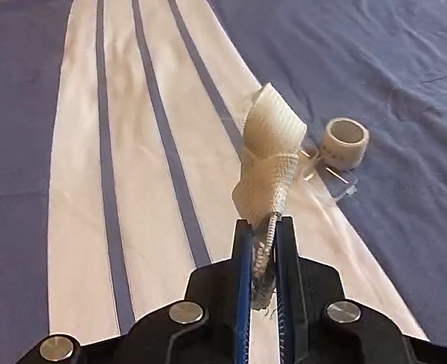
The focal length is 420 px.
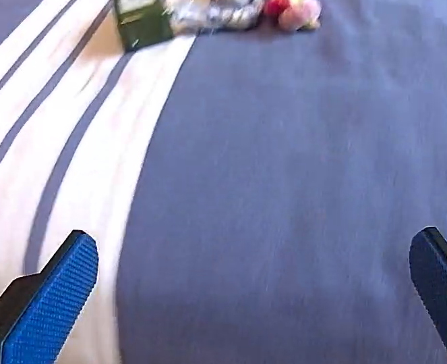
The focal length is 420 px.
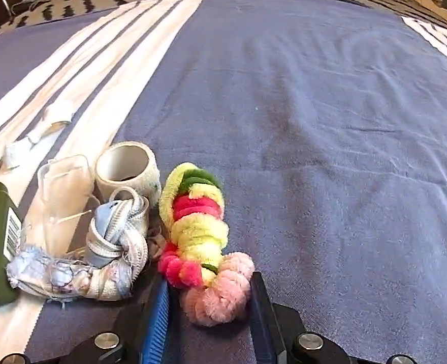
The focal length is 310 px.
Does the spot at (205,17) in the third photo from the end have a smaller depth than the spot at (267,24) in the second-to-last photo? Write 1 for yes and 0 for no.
0
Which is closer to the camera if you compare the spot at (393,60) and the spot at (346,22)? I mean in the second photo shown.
the spot at (393,60)
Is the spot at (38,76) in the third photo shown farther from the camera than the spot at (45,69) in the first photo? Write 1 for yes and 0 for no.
0
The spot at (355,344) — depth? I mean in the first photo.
roughly 6.8 centimetres
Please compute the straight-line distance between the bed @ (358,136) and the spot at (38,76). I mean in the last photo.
roughly 36.8 centimetres
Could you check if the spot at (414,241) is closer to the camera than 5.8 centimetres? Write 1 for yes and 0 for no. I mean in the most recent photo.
0
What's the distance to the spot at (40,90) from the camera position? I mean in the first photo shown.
roughly 40.2 centimetres
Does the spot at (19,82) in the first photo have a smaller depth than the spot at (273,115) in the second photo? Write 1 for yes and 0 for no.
0
